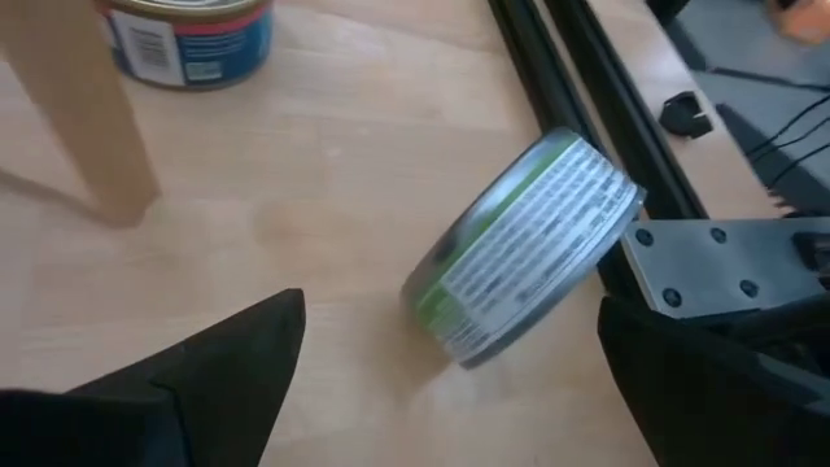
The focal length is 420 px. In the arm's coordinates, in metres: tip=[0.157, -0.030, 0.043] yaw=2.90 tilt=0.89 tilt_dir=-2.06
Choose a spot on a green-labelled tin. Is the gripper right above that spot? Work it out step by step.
Green-labelled tin: pixel (527, 247)
Going straight down, the gripper lands at: (447, 313)
Error right in the image ≈ 0.015 m
Error up in the image ≈ 0.013 m
Image right, in the arm's axes = (cos(yaw), sin(yaw)) = (cos(2.90), sin(2.90)) = (-0.971, 0.239)
Image up, in the arm's axes = (-sin(yaw), cos(yaw)) = (-0.239, -0.971)
Move = error right * image right + error up * image up = 0.015 * (-0.971, 0.239) + 0.013 * (-0.239, -0.971) = (-0.018, -0.009) m
New position = tip + move = (0.157, -0.030) + (-0.018, -0.009) = (0.139, -0.039) m
Length of the move = sqrt((-0.018)^2 + (-0.009)^2) = 0.02012 m
Lined up (within 0.02 m)? 0.02012 >= 0.02, so no
